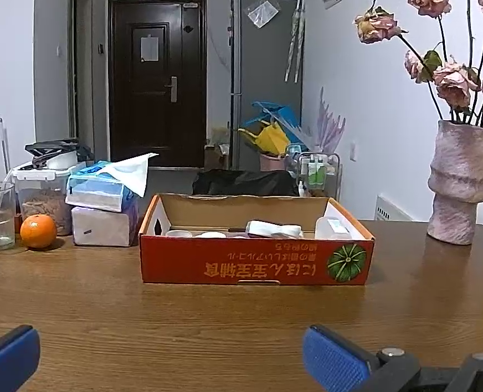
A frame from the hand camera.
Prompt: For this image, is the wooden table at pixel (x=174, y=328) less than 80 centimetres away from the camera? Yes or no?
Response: Yes

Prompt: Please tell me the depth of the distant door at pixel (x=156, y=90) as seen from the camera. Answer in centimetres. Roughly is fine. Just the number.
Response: 482

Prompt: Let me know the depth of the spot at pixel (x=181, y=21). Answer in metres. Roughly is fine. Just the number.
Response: 4.64

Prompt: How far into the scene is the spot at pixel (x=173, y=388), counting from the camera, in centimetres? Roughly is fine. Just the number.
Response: 35

